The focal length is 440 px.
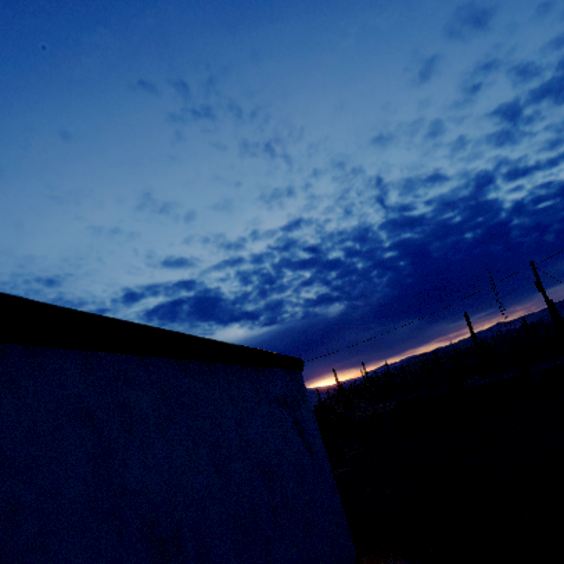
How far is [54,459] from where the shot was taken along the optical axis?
2651mm

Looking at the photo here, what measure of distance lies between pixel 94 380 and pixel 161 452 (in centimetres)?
85

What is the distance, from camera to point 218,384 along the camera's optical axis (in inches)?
205

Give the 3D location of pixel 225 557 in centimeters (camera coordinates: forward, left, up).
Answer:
(386, 52, -254)

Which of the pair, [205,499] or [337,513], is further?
[337,513]

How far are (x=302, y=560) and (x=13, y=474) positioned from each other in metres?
4.53

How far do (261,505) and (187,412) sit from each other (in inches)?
66.3

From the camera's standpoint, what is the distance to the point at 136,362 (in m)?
3.83

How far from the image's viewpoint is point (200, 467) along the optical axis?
161 inches

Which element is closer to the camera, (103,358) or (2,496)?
(2,496)

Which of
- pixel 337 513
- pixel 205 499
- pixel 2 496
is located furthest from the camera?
pixel 337 513

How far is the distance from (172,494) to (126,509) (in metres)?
0.59

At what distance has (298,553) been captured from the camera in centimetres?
552

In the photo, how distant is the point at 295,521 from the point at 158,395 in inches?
130

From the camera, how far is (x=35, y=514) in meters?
2.38

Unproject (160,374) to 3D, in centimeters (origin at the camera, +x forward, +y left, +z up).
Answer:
(409, 108, -87)

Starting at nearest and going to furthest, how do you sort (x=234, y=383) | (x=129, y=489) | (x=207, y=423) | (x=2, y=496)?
(x=2, y=496) → (x=129, y=489) → (x=207, y=423) → (x=234, y=383)

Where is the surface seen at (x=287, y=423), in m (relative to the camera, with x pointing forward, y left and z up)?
(7.21, -0.10, -2.40)

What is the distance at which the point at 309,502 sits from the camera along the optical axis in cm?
677

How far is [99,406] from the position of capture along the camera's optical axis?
318 cm

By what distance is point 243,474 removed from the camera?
4885 millimetres

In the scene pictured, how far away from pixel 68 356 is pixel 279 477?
3811 millimetres

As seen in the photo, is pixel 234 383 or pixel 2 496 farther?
pixel 234 383
